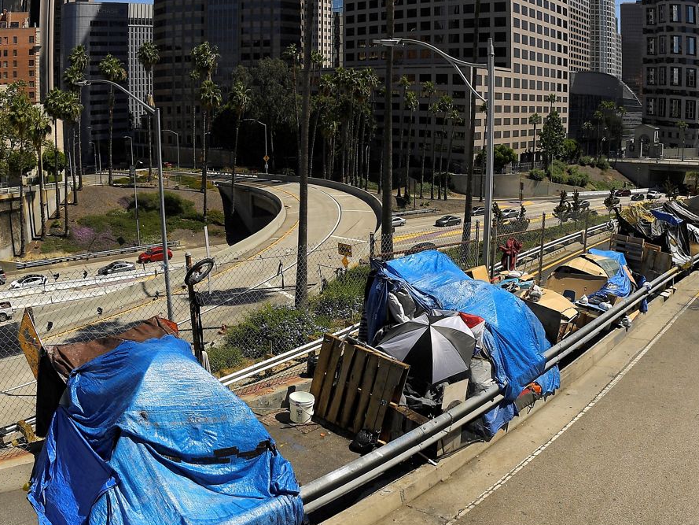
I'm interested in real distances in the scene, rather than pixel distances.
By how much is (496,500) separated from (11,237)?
67993 mm

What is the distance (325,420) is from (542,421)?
371 centimetres

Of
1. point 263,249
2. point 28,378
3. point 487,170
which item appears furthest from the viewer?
point 263,249

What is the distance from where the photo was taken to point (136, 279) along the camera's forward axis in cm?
4390

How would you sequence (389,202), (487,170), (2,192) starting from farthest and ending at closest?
(2,192) → (389,202) → (487,170)

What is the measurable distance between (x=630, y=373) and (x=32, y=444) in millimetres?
10897

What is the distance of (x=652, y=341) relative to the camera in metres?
17.0

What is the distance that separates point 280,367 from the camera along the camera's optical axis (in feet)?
42.4

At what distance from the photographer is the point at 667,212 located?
26.2 metres

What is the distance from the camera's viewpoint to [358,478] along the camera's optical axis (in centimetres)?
838

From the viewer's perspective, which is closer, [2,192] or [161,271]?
[161,271]

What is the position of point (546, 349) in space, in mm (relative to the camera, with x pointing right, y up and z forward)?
(3494, -1537, 12737)

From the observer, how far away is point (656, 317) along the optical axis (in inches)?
758

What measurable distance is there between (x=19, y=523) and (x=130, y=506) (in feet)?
6.46

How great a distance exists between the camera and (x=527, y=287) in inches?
630

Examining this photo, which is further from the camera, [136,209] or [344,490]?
[136,209]

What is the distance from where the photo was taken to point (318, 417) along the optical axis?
1081 centimetres

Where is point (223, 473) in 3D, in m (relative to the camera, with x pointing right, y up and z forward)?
(-1.28, -2.16, 7.55)

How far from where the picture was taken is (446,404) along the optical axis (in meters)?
10.3

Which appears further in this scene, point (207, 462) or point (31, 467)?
point (31, 467)

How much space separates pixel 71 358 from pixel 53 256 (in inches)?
2563

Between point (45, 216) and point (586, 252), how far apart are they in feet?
218

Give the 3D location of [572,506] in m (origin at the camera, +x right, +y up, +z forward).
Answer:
(2.79, -3.06, 8.97)
